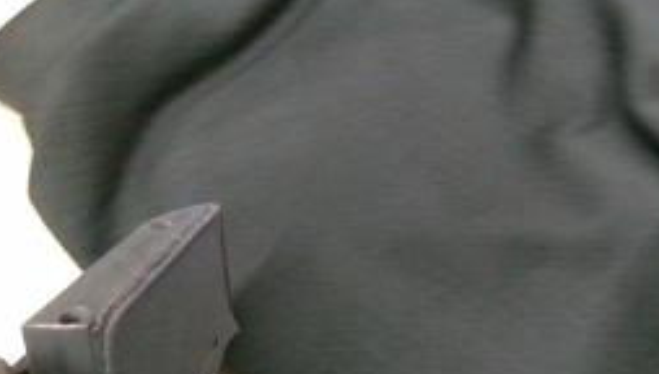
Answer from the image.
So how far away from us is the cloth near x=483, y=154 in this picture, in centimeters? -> 12.1 centimeters or so.
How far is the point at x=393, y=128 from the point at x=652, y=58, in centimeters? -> Estimated: 6.5 centimeters.
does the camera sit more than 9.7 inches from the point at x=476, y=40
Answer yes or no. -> No
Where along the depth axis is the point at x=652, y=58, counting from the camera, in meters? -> The camera is 0.126 meters from the point at x=652, y=58.
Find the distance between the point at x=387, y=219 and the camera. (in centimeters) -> About 11.8 centimeters from the camera.
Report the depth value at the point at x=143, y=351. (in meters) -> 0.071 meters.
